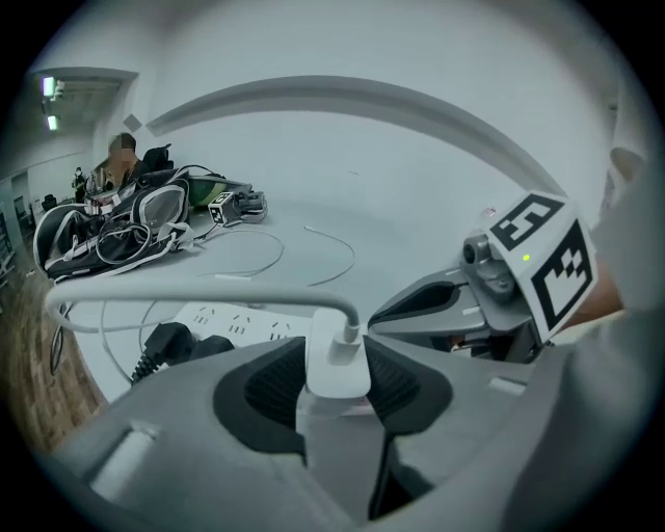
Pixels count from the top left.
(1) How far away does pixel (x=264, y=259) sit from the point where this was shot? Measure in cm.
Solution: The distance from the camera to pixel (x=264, y=259) is 31.0cm.
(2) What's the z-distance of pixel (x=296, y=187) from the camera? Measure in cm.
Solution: From the lens, pixel (x=296, y=187) is about 96.6cm away.
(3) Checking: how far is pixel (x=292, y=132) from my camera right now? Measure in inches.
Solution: Pixel (x=292, y=132) lies at roughly 32.0in from the camera.
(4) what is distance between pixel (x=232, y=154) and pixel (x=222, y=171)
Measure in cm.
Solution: The vector from pixel (x=232, y=154) to pixel (x=222, y=171) has a length of 17.0cm.
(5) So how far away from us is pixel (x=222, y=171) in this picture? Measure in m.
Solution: Pixel (x=222, y=171) sits 1.012m from the camera.
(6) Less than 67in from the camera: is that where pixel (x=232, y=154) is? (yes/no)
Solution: yes
